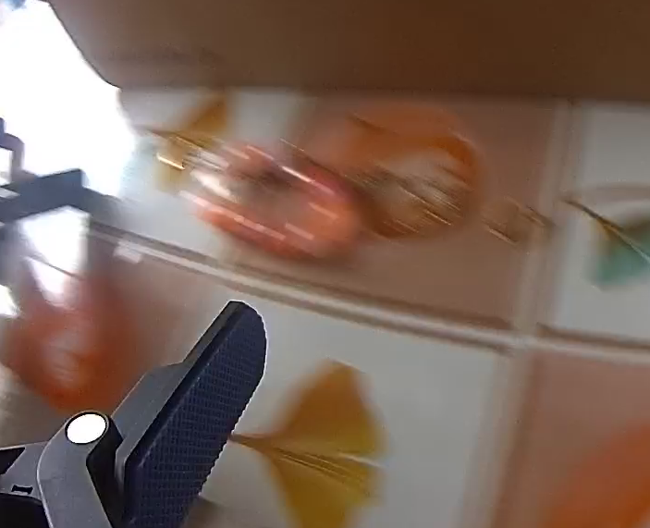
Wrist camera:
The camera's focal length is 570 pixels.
How far is pixel (40, 285) away from pixel (18, 12), in millimeters?
Answer: 286 mm.
farther from camera: pixel (18, 12) or pixel (290, 264)?
Answer: Pixel (18, 12).
How far from the camera would you say pixel (565, 121) is, in millimeters?
Answer: 162 mm.
What's the camera's distance to pixel (529, 338), in millimeters?
Answer: 136 mm.
Guess how far pixel (40, 285) is from the lens. Report lengths in millimeters.
Answer: 210 mm.
how far away is pixel (287, 379) from the camera in this shot
Report lengths in millimeters.
Answer: 155 mm.
